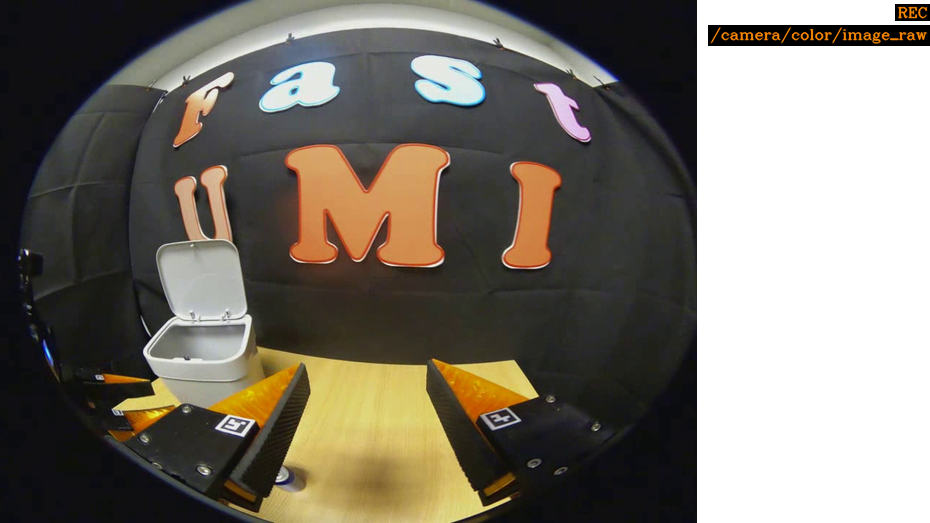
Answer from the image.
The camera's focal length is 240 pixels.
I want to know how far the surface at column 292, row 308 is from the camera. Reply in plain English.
The surface at column 292, row 308 appears at a camera distance of 60 centimetres.
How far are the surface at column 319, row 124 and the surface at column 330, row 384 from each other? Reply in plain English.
The real-world distance between the surface at column 319, row 124 and the surface at column 330, row 384 is approximately 74 centimetres.
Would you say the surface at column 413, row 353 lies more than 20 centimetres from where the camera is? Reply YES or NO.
YES.
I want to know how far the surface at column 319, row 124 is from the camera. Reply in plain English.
The camera is separated from the surface at column 319, row 124 by 45 centimetres.
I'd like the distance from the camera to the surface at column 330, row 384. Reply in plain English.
The surface at column 330, row 384 appears at a camera distance of 56 centimetres.
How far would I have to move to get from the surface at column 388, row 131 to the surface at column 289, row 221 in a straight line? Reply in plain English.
Straight-line distance, the surface at column 388, row 131 to the surface at column 289, row 221: 32 centimetres.
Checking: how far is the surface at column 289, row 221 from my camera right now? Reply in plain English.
The surface at column 289, row 221 has a depth from the camera of 53 centimetres.
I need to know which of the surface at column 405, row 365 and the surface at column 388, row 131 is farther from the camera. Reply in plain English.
Of the surface at column 405, row 365 and the surface at column 388, row 131, the more distant from the viewpoint is the surface at column 405, row 365.
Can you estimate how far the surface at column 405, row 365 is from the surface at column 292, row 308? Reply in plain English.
The distance of the surface at column 292, row 308 from the surface at column 405, row 365 is about 38 centimetres.
